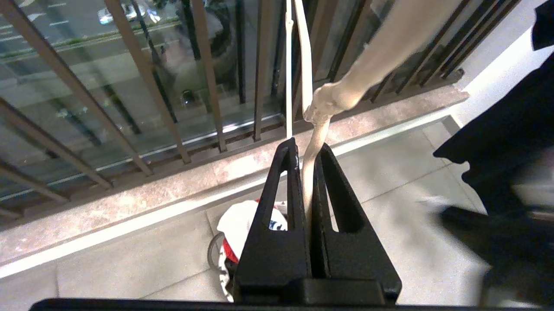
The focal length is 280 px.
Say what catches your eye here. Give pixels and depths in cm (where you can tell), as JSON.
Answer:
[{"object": "hanger", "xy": [308, 172]}, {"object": "red cloth", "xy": [230, 255], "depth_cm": 85.7}]

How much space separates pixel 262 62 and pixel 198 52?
158mm

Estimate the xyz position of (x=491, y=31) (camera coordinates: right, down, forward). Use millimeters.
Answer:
(848, -506, 1090)

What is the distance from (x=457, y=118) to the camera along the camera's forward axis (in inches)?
56.51

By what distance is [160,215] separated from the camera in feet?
3.637

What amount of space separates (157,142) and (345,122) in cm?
73.6

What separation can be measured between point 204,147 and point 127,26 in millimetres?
530

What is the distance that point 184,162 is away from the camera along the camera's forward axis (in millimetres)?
984

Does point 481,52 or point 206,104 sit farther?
point 481,52

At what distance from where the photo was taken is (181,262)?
1.130m

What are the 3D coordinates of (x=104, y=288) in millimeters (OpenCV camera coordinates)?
(-654, 492, 1061)

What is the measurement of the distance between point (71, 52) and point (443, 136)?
1602mm

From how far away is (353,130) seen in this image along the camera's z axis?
117.2 centimetres

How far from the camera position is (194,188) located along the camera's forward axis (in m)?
0.995

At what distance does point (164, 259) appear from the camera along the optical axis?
112.5 cm

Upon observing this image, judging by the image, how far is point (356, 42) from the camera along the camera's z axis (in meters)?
0.818

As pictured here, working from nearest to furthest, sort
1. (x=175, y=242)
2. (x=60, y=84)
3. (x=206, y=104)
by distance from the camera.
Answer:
(x=60, y=84), (x=206, y=104), (x=175, y=242)
